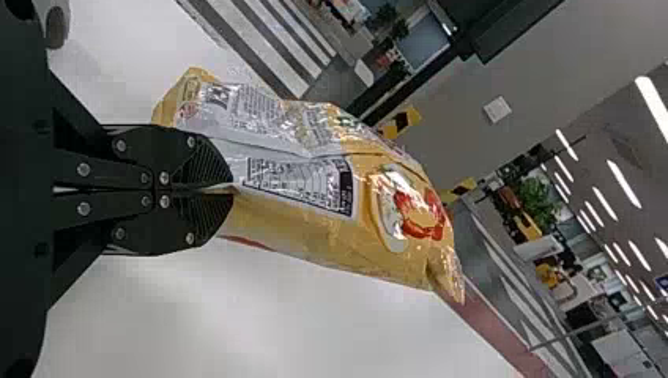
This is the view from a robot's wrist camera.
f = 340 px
Q1. Would you say the spot at (503, 159) or the spot at (331, 355) is farther from the camera?
A1. It would be the spot at (503, 159).

Q2. How much further from the lens than the spot at (452, 112) is the spot at (482, 277)?
A2. The spot at (482, 277) is farther by 246 centimetres.

Q3. depth of the spot at (129, 293)
A3. That's 27 centimetres.

Q4. Compare the spot at (221, 29) with the spot at (112, 24): which one is closer to the camera?
A4. That would be the spot at (112, 24).

Q5. Q: distance between the spot at (503, 159) and the spot at (112, 24)?
A5. It comes to 223 centimetres.

Q6. need distance the spot at (129, 293) to the spot at (221, 29)
A6. Straight line: 280 centimetres.

